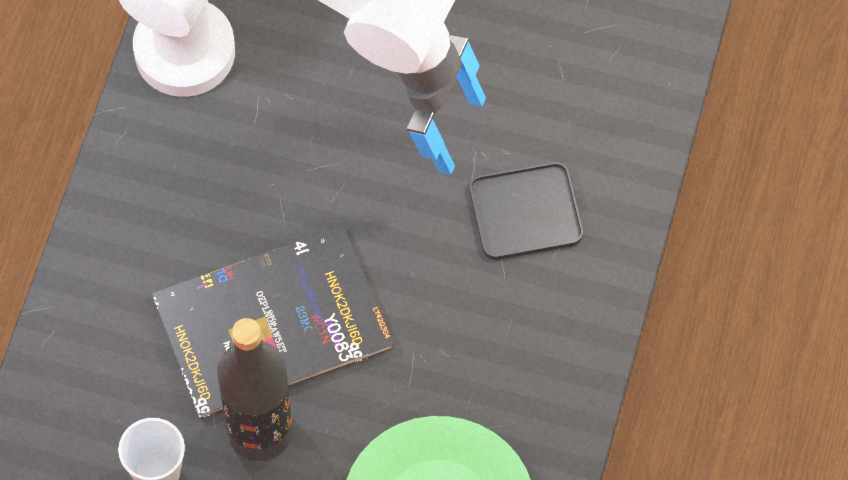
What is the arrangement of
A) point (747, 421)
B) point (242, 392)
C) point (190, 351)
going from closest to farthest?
point (242, 392)
point (190, 351)
point (747, 421)

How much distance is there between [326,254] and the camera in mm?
3415

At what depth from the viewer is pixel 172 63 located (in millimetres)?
3492

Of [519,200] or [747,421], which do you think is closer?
[519,200]

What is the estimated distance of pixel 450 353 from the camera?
11.085ft

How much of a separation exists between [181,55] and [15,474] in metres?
0.545

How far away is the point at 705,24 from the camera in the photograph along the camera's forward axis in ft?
11.676

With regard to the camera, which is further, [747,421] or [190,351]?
[747,421]

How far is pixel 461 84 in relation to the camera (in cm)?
337.2

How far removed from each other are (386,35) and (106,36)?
131.0cm

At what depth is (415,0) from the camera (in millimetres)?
3135

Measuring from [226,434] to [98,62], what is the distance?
1149 millimetres

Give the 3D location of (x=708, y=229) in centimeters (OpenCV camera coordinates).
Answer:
(41.7, -1.5, 423.2)

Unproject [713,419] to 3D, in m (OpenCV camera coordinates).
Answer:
(0.412, 0.256, 4.110)

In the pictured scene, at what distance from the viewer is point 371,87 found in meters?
3.521

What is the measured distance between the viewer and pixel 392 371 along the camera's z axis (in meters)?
3.369

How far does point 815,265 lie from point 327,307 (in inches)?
42.14
